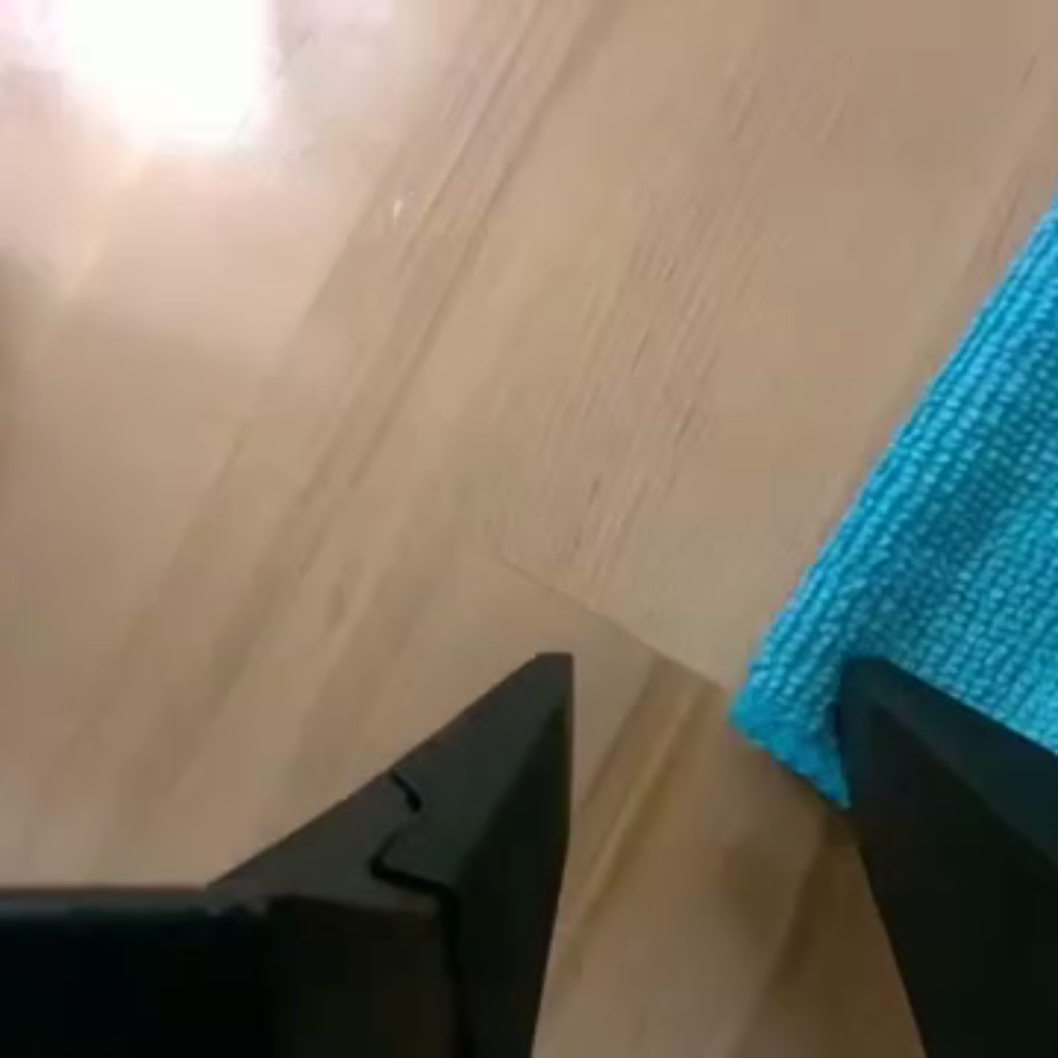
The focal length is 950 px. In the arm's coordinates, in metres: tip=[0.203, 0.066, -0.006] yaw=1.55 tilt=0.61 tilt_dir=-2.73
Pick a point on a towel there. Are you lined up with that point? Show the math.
Towel there: pixel (792, 721)
Going straight down, the gripper lands at: (726, 703)
Gap right in the image ≈ 0.008 m
Gap up in the image ≈ -0.003 m
Image right, in the arm's axes = (cos(yaw), sin(yaw)) = (cos(1.55), sin(1.55)) = (0.021, 1.000)
Image up, in the arm's axes = (-sin(yaw), cos(yaw)) = (-1.000, 0.021)
Move = gap right * image right + gap up * image up = 0.008 * (0.021, 1.000) + (-0.003) * (-1.000, 0.021) = (0.003, 0.008) m
Goal = tip + move = (0.203, 0.066) + (0.003, 0.008) = (0.206, 0.074) m
Length of the move = sqrt(0.003^2 + 0.008^2) = 0.009 m
Lined up (within 0.02 m)? 0.009 < 0.02, so yes
